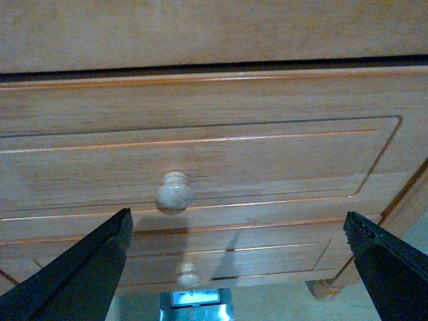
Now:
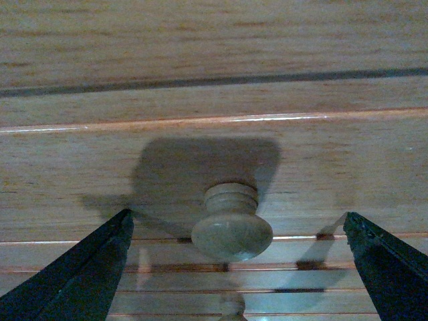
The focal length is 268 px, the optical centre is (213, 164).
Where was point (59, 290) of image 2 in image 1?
on the gripper
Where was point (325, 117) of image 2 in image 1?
[212, 139]
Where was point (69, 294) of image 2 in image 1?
on the gripper
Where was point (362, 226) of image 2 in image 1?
on the gripper
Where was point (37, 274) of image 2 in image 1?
on the gripper
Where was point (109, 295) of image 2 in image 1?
on the gripper
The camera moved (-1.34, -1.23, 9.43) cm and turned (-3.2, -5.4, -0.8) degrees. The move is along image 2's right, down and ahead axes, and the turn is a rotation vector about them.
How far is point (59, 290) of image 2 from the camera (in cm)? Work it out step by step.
Same point in image 1: it moves with the camera, so can't triangulate
Estimated depth ≈ 6.2 cm
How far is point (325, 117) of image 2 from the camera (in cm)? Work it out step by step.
Same point in image 1: (212, 139)
Lens distortion: small
Without the rotation = (212, 139) rotated by (3.2, 5.4, 0.8) degrees = (238, 124)
Disparity in x = 238 - 325 = -87 px
Pixels from centre = 238 - 213 = 25 px
Depth = (focal length × move right - pixels from centre × move ahead) / disparity = (268 × (-1.34) - 25 × 9.43) / (-87) = (-359.12 - 235.75) / (-87) = -594.87 / (-87) = 6.8 cm
